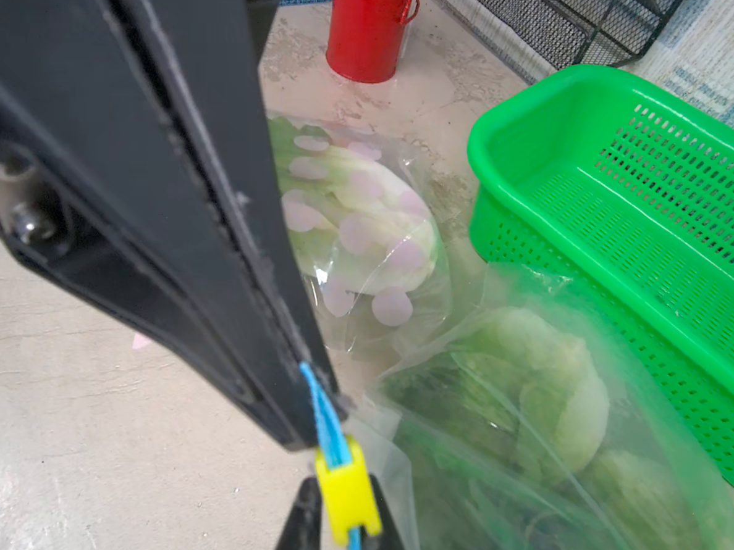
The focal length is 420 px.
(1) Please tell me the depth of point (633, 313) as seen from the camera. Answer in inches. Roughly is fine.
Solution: 11 in
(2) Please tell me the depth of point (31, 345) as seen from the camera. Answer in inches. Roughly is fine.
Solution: 11 in
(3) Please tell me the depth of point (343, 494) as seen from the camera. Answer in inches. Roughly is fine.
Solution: 3 in
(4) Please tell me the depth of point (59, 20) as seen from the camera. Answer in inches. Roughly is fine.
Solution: 2 in
